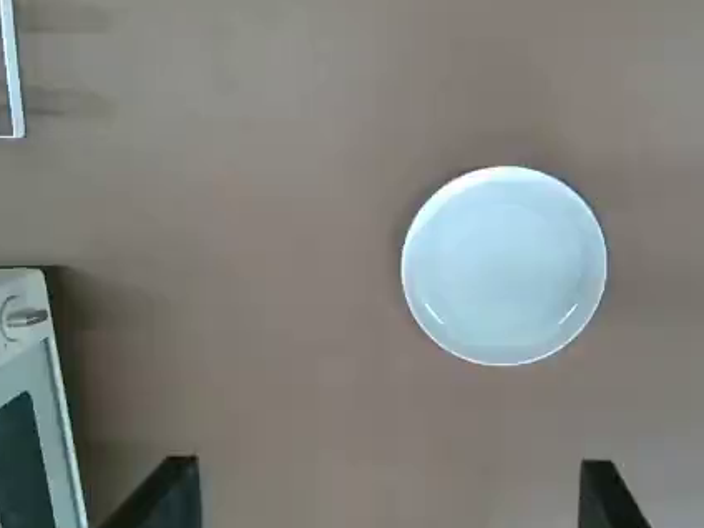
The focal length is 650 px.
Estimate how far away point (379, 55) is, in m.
0.564
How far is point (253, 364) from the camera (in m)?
0.629
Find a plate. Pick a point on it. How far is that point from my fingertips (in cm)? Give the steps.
Where the fingertips would meet: at (393, 469), depth: about 15.6 cm
Plate: at (503, 249), depth: about 59.6 cm
Forward = object depth - fingertip depth = 59.6 - 15.6 = 44.0 cm
Right of the fingertips: about 7.8 cm
Down from the fingertips: about -6.0 cm
Total distance = sqrt(forward^2 + right^2 + down^2) = sqrt(44.0^2 + 7.8^2 + (-6.0)^2) = 45.1 cm
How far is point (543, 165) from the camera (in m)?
0.584
